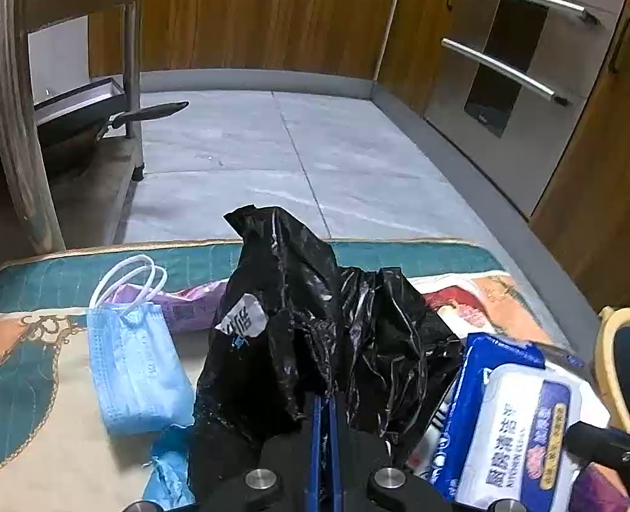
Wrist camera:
Between the blue face mask at (139, 367) and the crumpled black plastic bag at (324, 318), what's the distance? Reply in plain English.

Best guess: 5.0in.

Determine whether the patterned cloth at (21, 404) is positioned farther from the camera than the crumpled black plastic bag at (324, 318). Answer yes or no.

yes

What's the z-distance of the blue face mask at (139, 367) from the camera? Reply in plain English.

Estimated at 7.4in.

What is the depth value of pixel (354, 448)? Reply in plain English.

3.3in, roughly.

Identify whichever of pixel (26, 275) and pixel (472, 131) lies farther from the camera. Reply in plain English.

Probably pixel (472, 131).

Give me the range from the camera to pixel (188, 113). Reply in plain English.

47.1in or so.

Estimate the distance between the camera and pixel (93, 267). Reply in plain English.

Its depth is about 11.2in.

